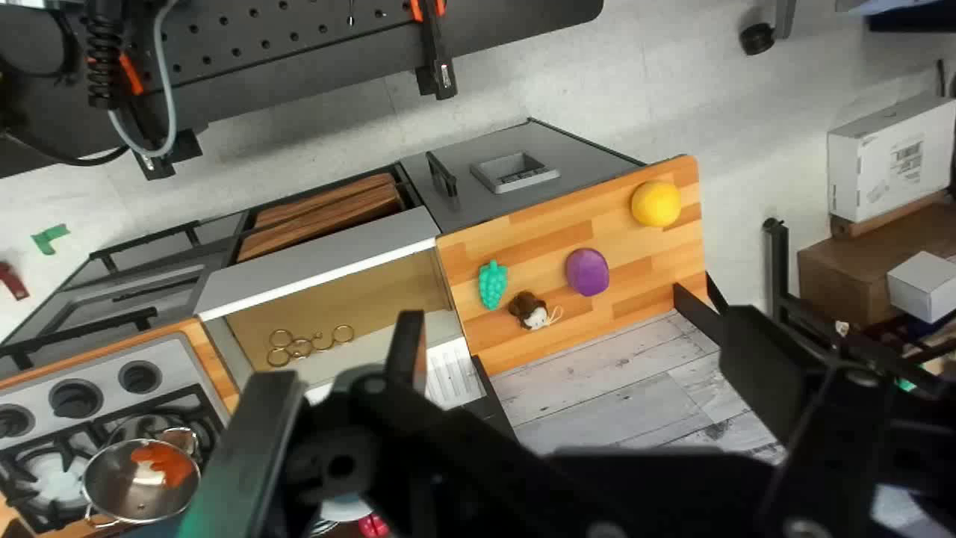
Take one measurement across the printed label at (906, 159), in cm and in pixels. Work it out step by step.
Actual size ≈ 11.7 cm
Edges: (905, 181), (907, 140)
Apparent size = √((907 − 905)² + (181 − 140)²) = 41 px
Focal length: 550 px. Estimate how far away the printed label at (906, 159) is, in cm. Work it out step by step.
Distance from the camera = focal length × actual size / apparent size = 550 × 11.7 / 41 = 157.0 cm
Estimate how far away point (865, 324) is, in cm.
151.8
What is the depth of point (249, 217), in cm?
114.0
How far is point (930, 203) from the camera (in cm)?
165.1
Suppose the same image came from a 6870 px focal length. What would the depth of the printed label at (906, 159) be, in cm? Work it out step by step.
Distance from the camera = focal length × actual size / apparent size = 6870 × 11.7 / 41 = 1960.5 cm
